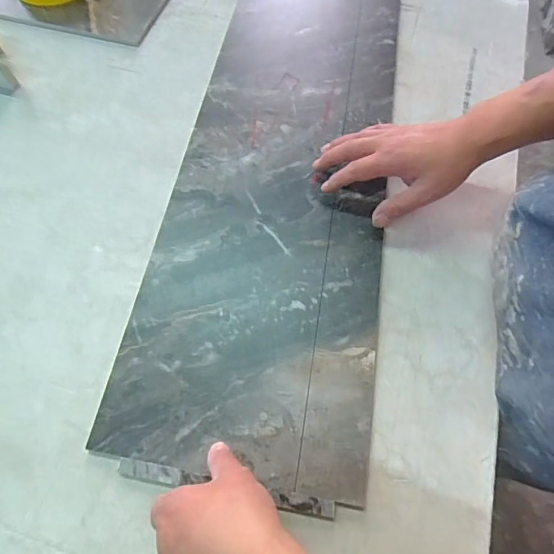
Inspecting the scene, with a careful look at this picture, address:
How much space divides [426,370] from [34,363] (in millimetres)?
396

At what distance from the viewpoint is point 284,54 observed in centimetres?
60.9

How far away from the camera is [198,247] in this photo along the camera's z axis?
0.49 m

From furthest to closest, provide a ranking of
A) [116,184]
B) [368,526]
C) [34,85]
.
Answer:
1. [34,85]
2. [116,184]
3. [368,526]

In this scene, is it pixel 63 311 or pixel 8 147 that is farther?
pixel 8 147

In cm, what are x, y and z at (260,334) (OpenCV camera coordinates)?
(-1.7, 5.7, 45.1)

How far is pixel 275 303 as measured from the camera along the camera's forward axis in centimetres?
46.3

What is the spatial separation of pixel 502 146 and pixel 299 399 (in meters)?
0.31

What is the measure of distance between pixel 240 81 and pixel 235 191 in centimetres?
18.3

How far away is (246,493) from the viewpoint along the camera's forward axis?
311 mm

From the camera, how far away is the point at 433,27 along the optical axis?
64.3cm

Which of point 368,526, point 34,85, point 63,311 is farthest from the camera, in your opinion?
point 34,85

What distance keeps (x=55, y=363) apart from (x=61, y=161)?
0.863 feet

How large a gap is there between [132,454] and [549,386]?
350 millimetres

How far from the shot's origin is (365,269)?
0.48m

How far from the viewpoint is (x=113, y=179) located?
0.54 meters

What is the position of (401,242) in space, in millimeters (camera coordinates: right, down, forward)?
(144, -43, 503)

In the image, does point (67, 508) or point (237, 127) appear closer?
point (67, 508)

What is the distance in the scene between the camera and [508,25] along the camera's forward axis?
0.63 m

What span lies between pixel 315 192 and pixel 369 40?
285 mm

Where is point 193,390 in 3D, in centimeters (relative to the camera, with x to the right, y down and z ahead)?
(-8.1, 10.7, 43.2)

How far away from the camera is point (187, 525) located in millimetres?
305

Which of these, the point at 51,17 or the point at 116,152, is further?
the point at 51,17
